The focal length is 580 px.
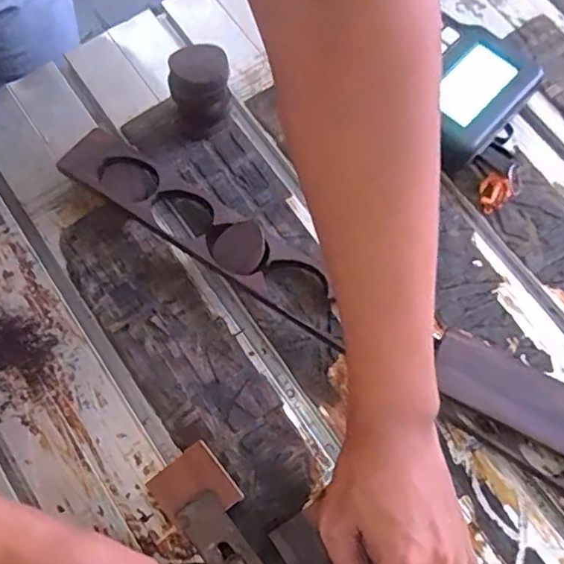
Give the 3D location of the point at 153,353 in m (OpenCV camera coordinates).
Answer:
(-0.097, 0.055, 0.425)

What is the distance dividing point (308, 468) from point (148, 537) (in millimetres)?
122

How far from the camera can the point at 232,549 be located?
1.174ft

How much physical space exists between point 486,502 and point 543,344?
0.417 ft

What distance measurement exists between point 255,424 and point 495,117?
0.314m

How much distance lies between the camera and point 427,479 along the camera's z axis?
0.335 m

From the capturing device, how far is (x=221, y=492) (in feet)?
1.215

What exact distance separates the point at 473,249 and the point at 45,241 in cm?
34.0

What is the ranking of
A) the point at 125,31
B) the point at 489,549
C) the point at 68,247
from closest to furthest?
the point at 489,549, the point at 68,247, the point at 125,31

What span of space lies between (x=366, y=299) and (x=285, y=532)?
0.171 meters

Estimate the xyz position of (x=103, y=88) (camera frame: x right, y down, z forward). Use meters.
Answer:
(-0.157, -0.166, 0.520)

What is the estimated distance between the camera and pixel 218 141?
0.497 meters

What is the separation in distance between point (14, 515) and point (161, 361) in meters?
0.150

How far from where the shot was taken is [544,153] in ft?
1.670

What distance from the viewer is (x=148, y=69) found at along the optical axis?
20.79 inches

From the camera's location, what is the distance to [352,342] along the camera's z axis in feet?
1.099

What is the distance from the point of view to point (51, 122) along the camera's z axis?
1.647ft

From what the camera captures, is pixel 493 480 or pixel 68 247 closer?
pixel 493 480

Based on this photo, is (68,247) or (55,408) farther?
(68,247)

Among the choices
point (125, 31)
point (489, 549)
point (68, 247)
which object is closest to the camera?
point (489, 549)

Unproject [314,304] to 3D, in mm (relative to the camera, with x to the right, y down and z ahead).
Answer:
(24, 19, 445)

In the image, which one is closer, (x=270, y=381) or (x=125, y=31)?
(x=270, y=381)

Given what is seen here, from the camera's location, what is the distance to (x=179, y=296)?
1.455 feet
